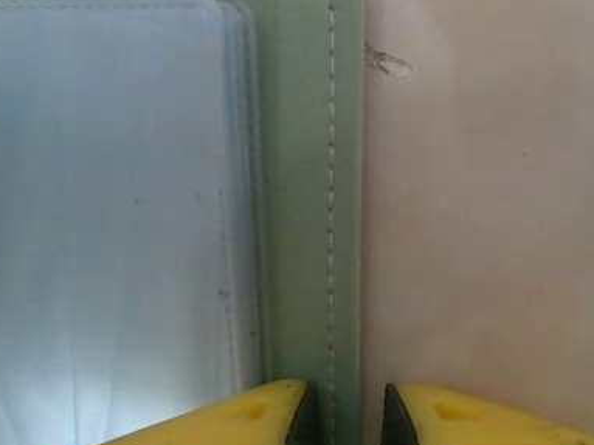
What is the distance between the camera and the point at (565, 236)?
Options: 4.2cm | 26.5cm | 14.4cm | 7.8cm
7.8cm
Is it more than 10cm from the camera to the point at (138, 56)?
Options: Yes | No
No
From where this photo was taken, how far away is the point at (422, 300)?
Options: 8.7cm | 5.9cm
8.7cm
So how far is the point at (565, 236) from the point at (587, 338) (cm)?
1.5cm
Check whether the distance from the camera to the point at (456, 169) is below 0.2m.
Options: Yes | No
Yes
